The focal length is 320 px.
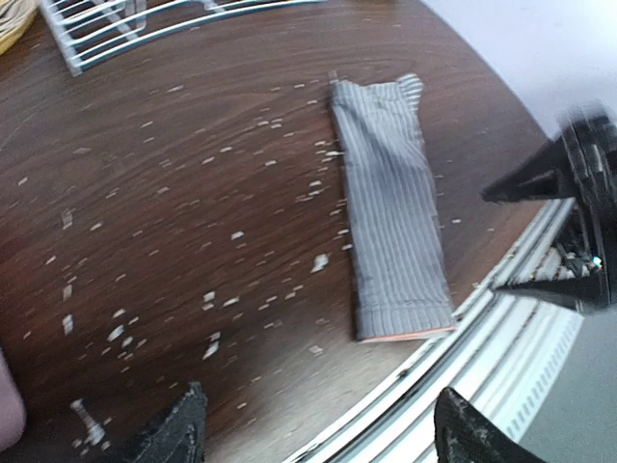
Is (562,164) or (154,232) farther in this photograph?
(154,232)

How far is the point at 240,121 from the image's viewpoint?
27.6 cm

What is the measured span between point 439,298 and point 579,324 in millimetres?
270

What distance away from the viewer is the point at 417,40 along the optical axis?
0.447 metres

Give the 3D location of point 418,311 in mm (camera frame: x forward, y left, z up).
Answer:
(253, -83, -57)

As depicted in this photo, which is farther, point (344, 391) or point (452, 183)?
point (452, 183)

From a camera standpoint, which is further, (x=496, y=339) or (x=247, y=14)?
(x=247, y=14)

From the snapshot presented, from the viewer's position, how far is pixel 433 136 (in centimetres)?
35.4

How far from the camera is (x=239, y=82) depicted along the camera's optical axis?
0.961 feet

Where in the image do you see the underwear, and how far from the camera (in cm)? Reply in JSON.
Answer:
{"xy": [389, 207], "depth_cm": 28.8}

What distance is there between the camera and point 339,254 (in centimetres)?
25.9

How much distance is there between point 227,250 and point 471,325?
0.230 meters

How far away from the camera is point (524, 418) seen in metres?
0.254

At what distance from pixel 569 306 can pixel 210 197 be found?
0.273m

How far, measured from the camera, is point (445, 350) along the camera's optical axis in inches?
10.22

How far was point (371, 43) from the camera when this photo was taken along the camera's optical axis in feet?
1.294

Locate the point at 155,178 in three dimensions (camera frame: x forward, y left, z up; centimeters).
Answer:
(23.1, 12.8, 4.9)

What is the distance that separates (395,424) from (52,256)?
290 mm
